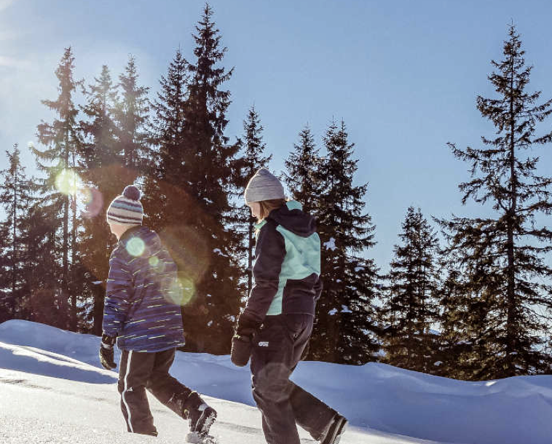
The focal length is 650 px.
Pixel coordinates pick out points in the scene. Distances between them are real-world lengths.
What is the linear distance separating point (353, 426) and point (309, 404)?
3127 millimetres

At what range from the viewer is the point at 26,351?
867 cm

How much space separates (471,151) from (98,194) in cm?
1689

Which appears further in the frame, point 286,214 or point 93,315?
point 93,315

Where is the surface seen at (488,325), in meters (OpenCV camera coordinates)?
(6.93, 3.40, 20.72)

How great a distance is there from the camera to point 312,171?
28.3 meters

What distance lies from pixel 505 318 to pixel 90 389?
56.2ft

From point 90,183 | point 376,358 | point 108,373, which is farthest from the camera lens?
point 90,183

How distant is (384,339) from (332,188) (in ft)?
22.4

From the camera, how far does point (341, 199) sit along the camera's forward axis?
2781 centimetres

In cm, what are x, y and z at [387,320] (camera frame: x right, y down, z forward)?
(543, 480, 3098)

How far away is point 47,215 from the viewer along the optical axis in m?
33.8

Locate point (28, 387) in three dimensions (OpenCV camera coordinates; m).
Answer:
(-2.03, 1.37, 5.33)

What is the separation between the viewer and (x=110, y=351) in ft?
14.0

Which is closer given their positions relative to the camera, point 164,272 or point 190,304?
point 164,272

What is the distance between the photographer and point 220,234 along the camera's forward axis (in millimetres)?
24075

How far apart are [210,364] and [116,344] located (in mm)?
5255

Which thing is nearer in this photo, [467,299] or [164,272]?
[164,272]

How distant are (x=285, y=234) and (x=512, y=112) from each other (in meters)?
21.5

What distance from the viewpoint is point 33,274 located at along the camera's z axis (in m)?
34.0

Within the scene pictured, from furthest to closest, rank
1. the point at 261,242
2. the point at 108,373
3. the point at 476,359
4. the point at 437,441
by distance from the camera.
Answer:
the point at 476,359 > the point at 108,373 > the point at 437,441 > the point at 261,242

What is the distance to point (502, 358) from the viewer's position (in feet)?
65.7

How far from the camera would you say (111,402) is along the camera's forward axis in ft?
17.6
